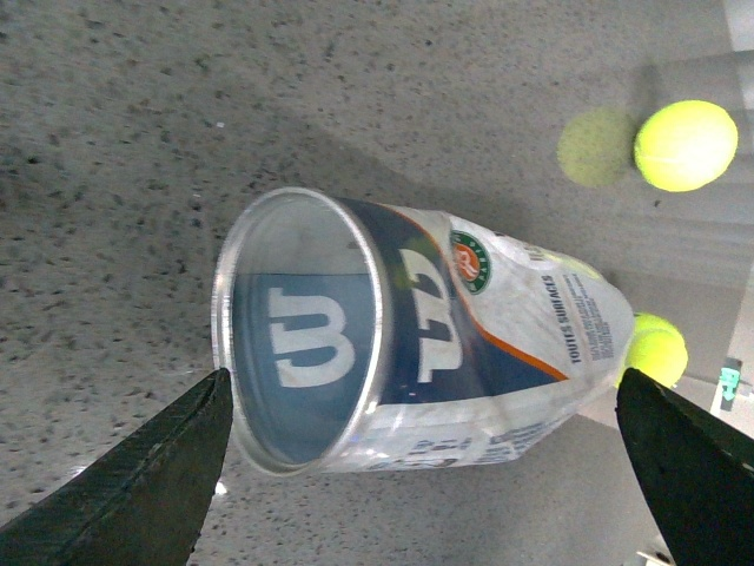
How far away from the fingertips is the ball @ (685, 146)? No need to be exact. 35 centimeters
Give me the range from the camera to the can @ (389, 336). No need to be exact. 11 centimeters
